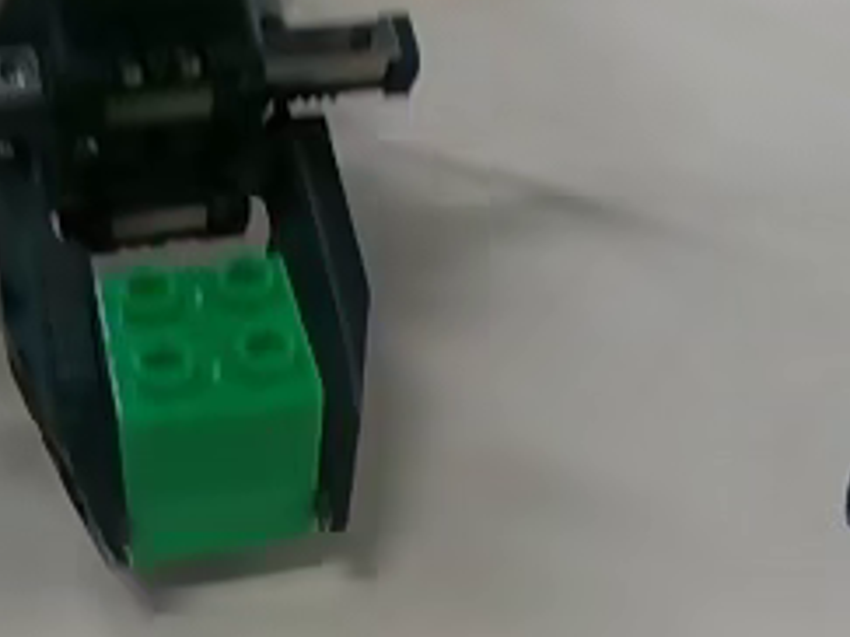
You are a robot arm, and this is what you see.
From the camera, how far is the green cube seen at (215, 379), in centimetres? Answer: Approximately 19.9 centimetres
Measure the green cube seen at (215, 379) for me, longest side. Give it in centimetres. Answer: Approximately 4.6 centimetres
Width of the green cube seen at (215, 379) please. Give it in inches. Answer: Approximately 1.1 inches
